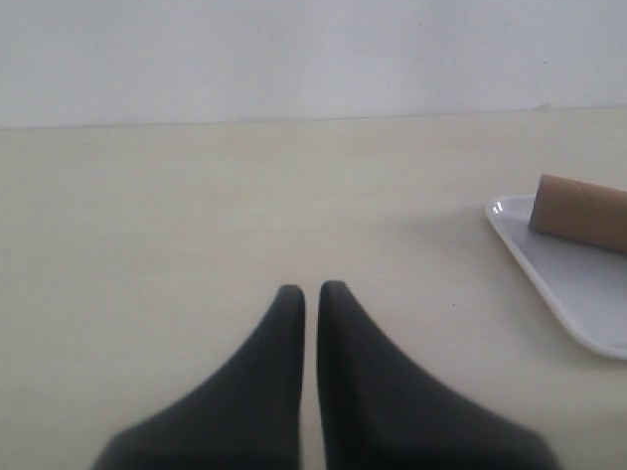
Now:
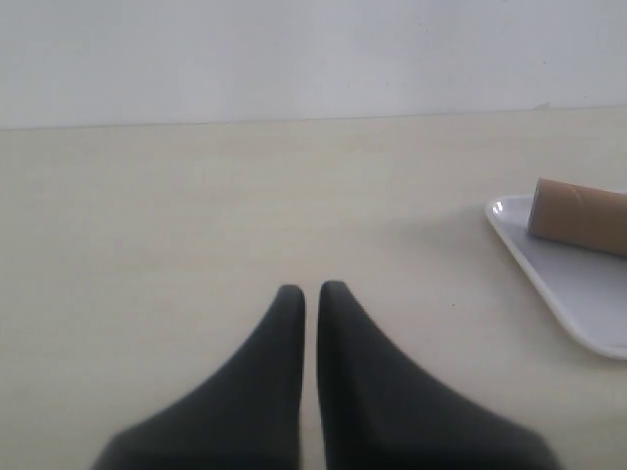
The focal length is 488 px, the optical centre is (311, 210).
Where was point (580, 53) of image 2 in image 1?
[581, 52]
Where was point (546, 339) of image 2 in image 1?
[545, 338]
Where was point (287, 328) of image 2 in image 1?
on the gripper
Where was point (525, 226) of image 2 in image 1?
[526, 221]
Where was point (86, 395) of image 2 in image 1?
[83, 394]
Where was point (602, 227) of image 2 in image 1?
[603, 225]
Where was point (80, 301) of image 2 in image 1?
[78, 299]
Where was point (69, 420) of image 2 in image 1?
[65, 419]
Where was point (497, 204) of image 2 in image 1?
[497, 204]
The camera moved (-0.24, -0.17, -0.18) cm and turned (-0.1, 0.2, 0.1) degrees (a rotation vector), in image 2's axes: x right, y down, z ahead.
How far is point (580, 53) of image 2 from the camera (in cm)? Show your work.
Same point in image 1: (581, 52)
Lens distortion: small
With the camera's turn undone = (581, 52) rotated by (0.1, -0.2, -0.1) degrees = (579, 51)
Disparity in y = 51 − 53 = -2 px, too small to triangulate
Estimated depth ≈ 65.2 cm
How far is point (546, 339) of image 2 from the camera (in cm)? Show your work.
Same point in image 1: (545, 338)
Lens distortion: small
With the camera's turn undone = (545, 338) rotated by (0.1, -0.2, -0.1) degrees = (543, 336)
Disparity in x = 543 − 546 = -3 px, too small to triangulate
Estimated depth ≈ 34.1 cm
